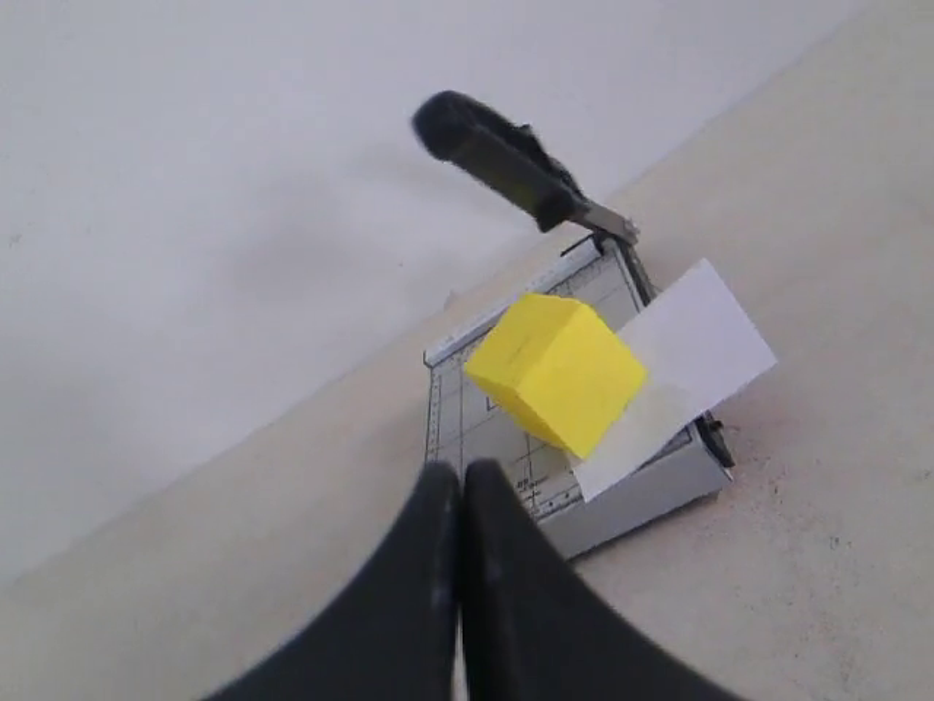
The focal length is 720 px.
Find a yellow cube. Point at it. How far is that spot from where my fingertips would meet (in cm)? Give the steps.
Where the fingertips would meet: at (460, 510), depth ~ 12.0 cm
Yellow cube: at (549, 364), depth ~ 36.6 cm
Ahead = object depth - fingertip depth = 36.6 - 12.0 = 24.6 cm
Right of the fingertips ~ 4.4 cm
Down from the fingertips ~ -0.9 cm
Distance = sqrt(ahead**2 + right**2 + down**2) = sqrt(24.6**2 + 4.4**2 + (-0.9)**2) = 25.0 cm
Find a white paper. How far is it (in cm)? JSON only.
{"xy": [695, 339], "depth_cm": 38.8}
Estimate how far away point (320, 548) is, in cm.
56.1
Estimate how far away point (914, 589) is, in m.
0.28
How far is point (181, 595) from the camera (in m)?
0.65
